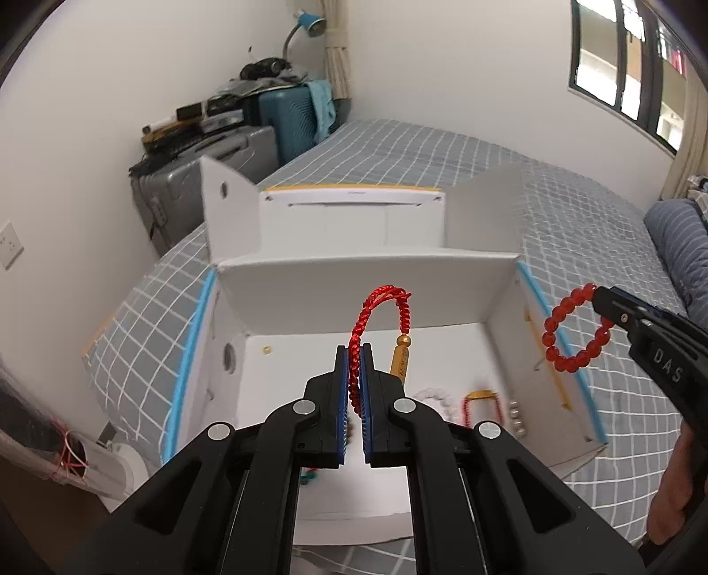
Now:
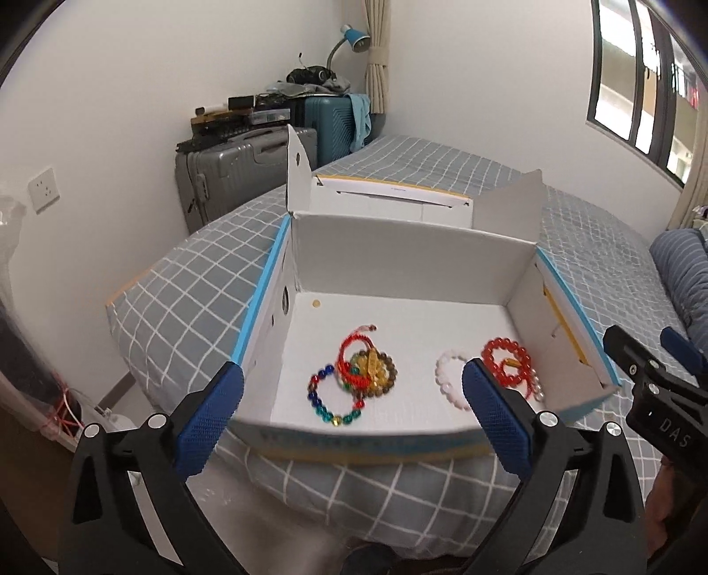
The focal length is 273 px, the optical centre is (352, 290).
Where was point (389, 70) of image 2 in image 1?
[350, 51]
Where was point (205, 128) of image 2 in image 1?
[154, 146]
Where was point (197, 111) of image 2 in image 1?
[144, 130]
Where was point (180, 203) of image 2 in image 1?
[144, 225]
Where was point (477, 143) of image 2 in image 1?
[451, 119]
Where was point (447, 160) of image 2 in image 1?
[419, 141]
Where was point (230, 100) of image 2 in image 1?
[178, 111]
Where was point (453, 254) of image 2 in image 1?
[414, 283]
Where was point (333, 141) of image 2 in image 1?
[294, 135]
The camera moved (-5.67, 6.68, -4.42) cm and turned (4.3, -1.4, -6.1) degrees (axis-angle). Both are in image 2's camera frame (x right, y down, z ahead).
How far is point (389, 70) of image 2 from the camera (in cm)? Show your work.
In image 1: (350, 51)
Lens distortion: too large to triangulate
Depth by eye: about 99.1 cm
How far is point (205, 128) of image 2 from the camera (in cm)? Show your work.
In image 1: (154, 146)
Lens distortion: too large to triangulate
Depth by eye: about 60.7 cm
